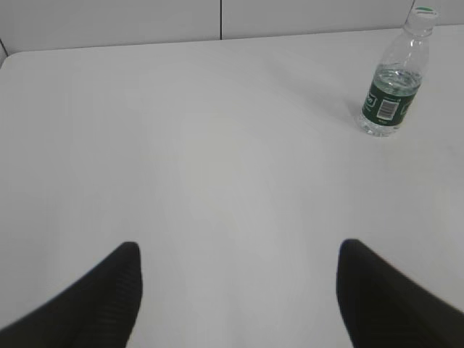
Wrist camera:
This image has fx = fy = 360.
Q: Find the gripper displacement, left-right and up-down in the camera view, that aligns it with the bottle seen at (x=400, y=72). Use cm.
A: 21.0 centimeters right; 1.8 centimeters up
Q: Shift the hand to face the white cap seen at (x=423, y=18): how much over and up or down, in cm?
A: 21.8 centimeters right; 8.2 centimeters up
Q: Would moving the gripper 90 centimeters in its pointing direction leave it still before the white cap seen at (x=423, y=18)?
A: no
Q: how far forward along the gripper's pointing direction is the bottle seen at (x=400, y=72) relative to the finger tips
Use cm.
A: 37.3 centimeters
